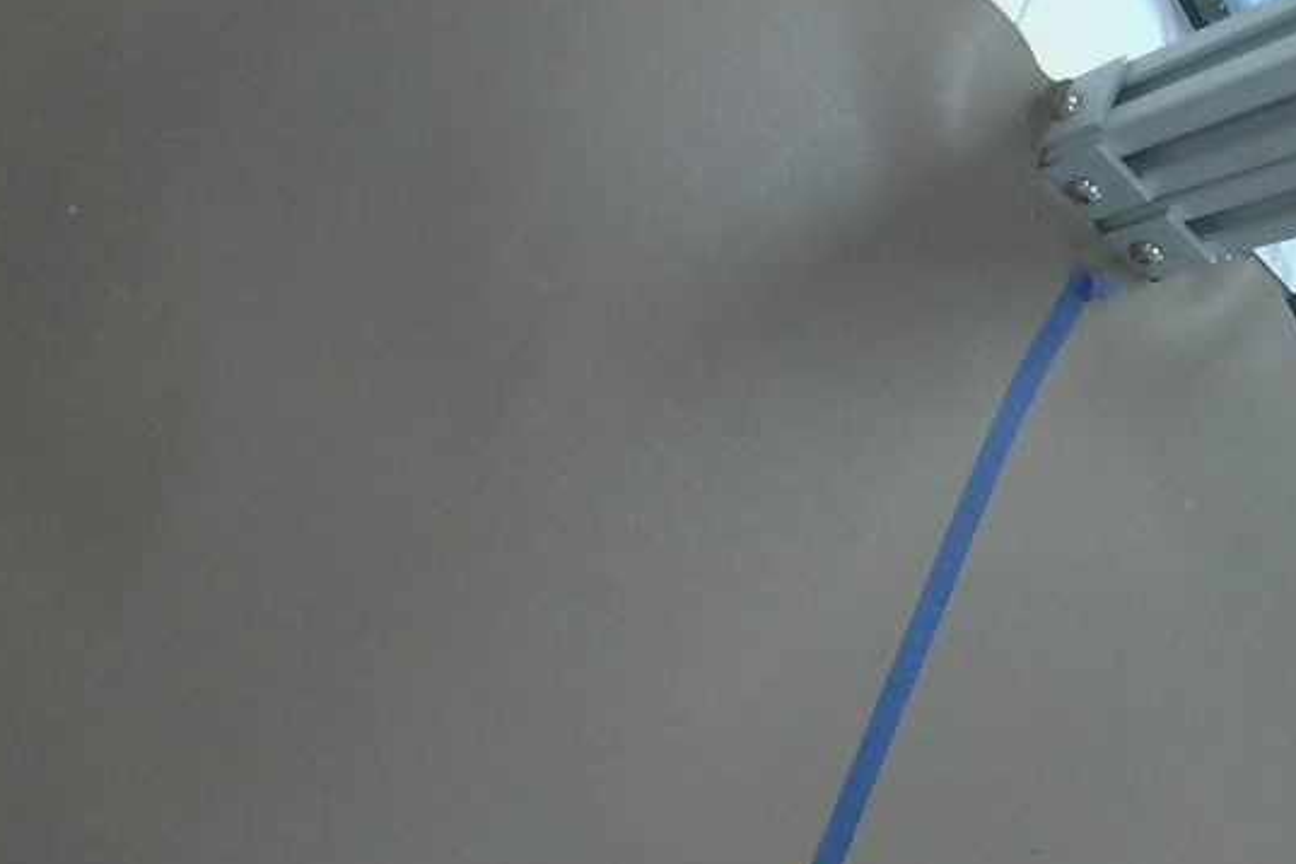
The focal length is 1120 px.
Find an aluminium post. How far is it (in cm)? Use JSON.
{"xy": [1195, 117], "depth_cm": 30.6}
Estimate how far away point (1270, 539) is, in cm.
41.1
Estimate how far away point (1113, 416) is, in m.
0.371
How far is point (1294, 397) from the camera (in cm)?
41.7
